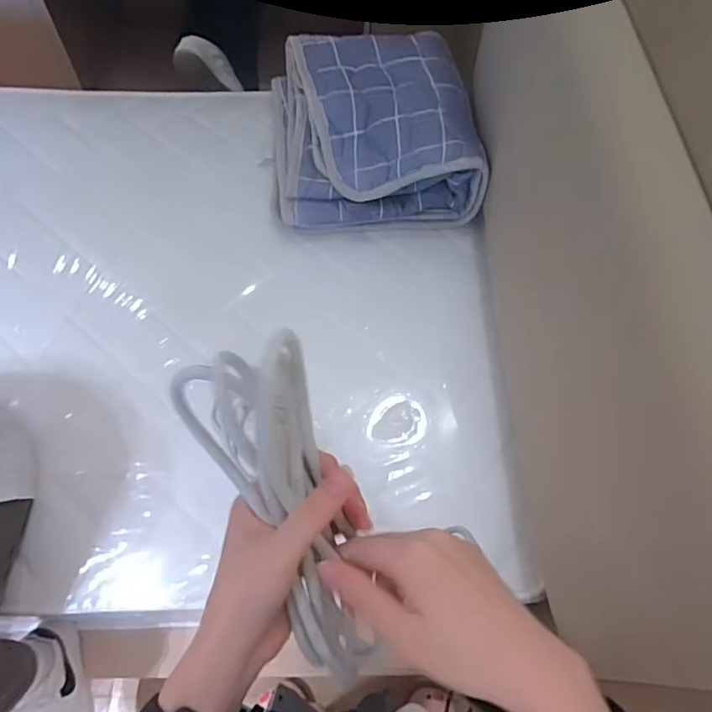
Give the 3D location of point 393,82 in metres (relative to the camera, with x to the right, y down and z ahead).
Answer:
(0.076, -0.554, 1.093)

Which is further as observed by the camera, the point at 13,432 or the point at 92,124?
the point at 92,124

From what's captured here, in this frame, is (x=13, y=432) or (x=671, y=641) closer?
(x=671, y=641)

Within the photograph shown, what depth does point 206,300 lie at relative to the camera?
3.271 feet

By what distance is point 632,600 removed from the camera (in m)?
0.53

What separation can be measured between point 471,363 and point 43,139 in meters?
1.09

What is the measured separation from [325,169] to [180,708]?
0.93m

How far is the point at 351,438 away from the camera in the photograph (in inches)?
34.67

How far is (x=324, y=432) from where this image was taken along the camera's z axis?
0.88 m

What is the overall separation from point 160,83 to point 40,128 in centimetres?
66.8

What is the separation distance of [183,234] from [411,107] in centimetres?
51.6

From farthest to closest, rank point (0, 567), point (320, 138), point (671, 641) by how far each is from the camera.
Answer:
point (320, 138), point (0, 567), point (671, 641)

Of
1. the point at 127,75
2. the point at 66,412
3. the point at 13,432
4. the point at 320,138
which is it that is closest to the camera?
the point at 13,432

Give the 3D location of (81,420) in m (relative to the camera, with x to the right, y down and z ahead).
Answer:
(-0.465, 0.109, 0.911)

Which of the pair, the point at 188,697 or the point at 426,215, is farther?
the point at 426,215

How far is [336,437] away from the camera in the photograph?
87.9 centimetres

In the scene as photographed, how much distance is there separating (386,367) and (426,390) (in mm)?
82

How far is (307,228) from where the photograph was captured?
3.577ft

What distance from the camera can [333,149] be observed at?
1.03 meters

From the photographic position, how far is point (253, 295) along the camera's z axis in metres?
1.01

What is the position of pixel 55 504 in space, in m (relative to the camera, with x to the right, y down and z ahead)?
(-0.486, 0.240, 0.873)

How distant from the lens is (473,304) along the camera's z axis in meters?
1.00

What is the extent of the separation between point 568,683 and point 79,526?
84.6cm
